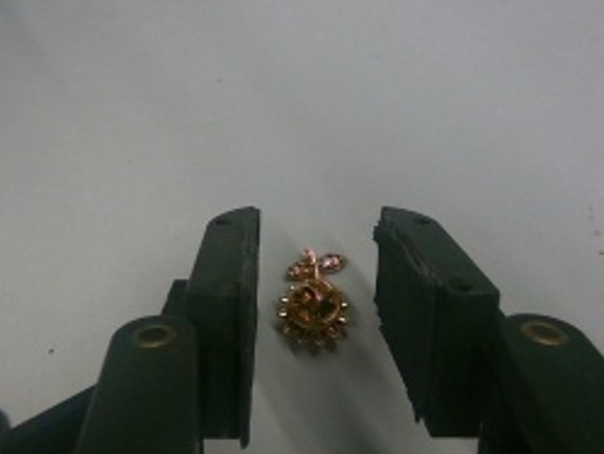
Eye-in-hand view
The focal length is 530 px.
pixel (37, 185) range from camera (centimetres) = 12.7
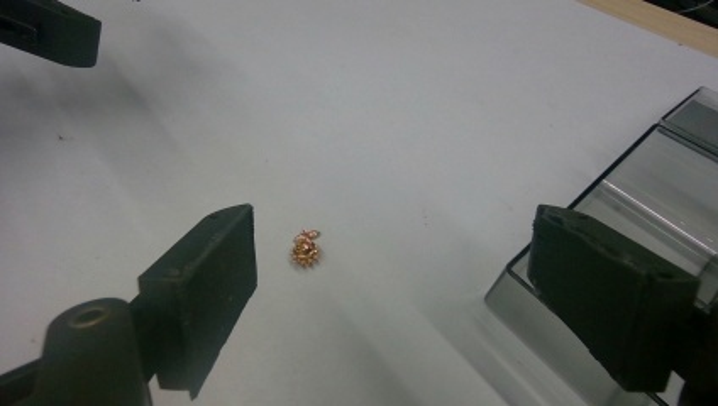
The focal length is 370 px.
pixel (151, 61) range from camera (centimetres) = 28.0
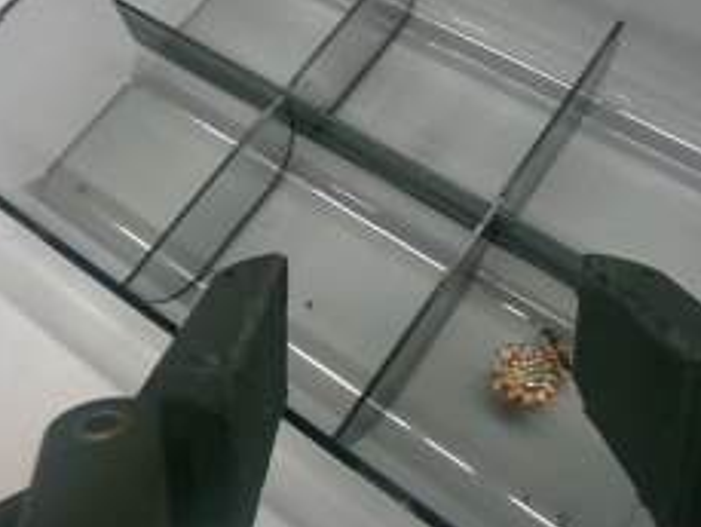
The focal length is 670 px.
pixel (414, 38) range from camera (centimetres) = 19.1
